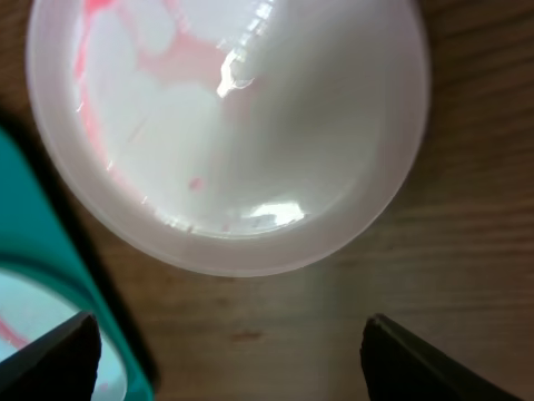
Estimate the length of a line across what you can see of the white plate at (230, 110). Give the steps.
Physical span: about 19.6 cm
Edge pixels: (43, 138), (421, 138)
Span in the image = 421 - 43 = 378 px
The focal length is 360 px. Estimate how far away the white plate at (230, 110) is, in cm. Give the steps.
Depth = focal length * physical span / span in the image = 360 * 19.6 / 378 = 18.7 cm
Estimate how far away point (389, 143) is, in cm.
17.4
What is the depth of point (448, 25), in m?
0.150
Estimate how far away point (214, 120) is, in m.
0.188
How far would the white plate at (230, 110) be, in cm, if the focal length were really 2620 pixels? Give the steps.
Depth = focal length * physical span / span in the image = 2620 * 19.6 / 378 = 135.9 cm
